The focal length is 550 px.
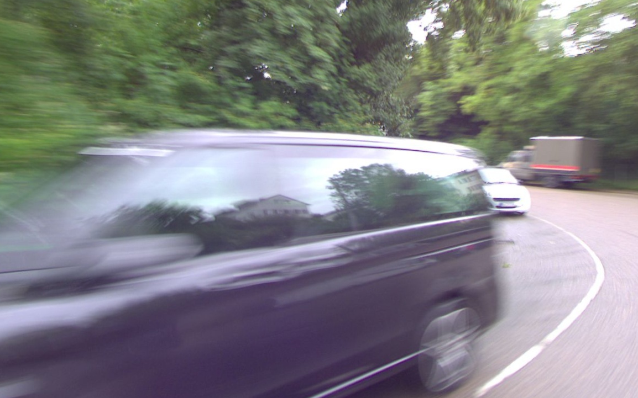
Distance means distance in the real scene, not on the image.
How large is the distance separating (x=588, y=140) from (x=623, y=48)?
5.23m

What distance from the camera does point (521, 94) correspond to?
3629 centimetres

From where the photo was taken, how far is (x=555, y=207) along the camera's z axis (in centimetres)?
1916

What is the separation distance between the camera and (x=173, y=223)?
258 centimetres

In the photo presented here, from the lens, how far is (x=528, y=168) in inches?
1383

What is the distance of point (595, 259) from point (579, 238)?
2.97 m

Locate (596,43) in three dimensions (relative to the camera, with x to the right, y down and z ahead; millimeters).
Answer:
(16436, -8861, 32183)

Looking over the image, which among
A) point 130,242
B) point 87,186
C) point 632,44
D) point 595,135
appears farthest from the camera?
point 595,135

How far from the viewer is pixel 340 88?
14381mm

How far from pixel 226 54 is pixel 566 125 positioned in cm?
3412

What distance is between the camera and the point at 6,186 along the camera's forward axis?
3526mm

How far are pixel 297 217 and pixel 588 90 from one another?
34313mm

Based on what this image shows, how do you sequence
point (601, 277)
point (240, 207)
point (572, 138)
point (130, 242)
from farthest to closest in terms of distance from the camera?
point (572, 138) → point (601, 277) → point (130, 242) → point (240, 207)

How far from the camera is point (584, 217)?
54.1 ft

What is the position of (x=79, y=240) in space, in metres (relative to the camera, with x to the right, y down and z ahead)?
(-1.73, 0.29, 3.98)

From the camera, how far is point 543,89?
34.9 m

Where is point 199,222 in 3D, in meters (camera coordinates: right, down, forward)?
(-0.59, 0.11, 2.74)

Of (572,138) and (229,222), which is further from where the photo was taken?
(572,138)

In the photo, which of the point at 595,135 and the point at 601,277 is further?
the point at 595,135

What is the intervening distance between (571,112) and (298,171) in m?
38.5

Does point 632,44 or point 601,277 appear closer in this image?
point 601,277

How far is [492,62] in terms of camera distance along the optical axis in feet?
133

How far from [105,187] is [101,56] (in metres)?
9.90
